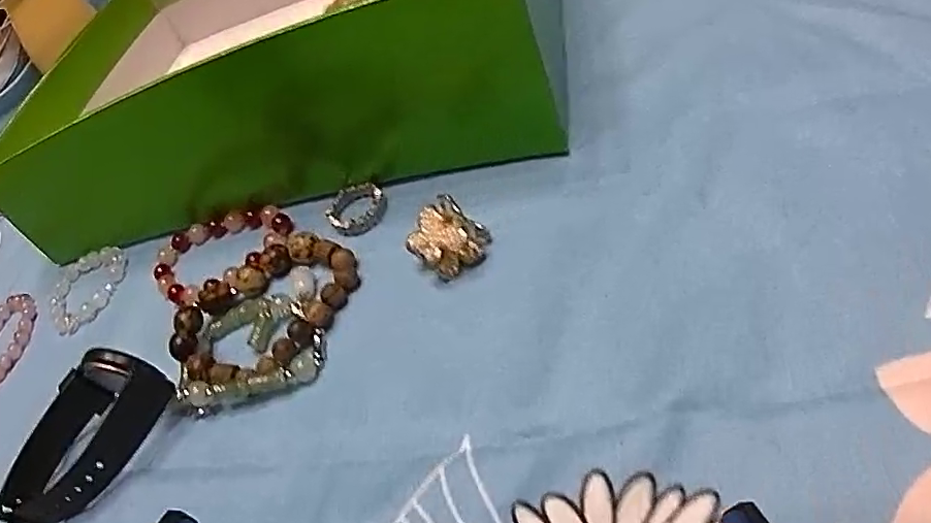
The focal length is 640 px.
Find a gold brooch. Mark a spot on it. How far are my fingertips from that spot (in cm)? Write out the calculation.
Where the fingertips would meet: at (470, 510), depth ≈ 12.9 cm
Gold brooch: at (448, 238), depth ≈ 18.9 cm
Ahead = object depth - fingertip depth = 18.9 - 12.9 = 6.0 cm
Right of the fingertips ≈ -0.6 cm
Down from the fingertips ≈ -6.5 cm
Straight-line distance = sqrt(ahead^2 + right^2 + down^2) = sqrt(6.0^2 + (-0.6)^2 + (-6.5)^2) = 8.9 cm
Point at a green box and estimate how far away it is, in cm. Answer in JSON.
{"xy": [213, 90], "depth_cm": 19.4}
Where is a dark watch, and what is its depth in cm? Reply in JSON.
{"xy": [115, 387], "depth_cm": 19.9}
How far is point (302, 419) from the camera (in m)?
0.18
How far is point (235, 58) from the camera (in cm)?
18.2
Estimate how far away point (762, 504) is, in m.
0.13
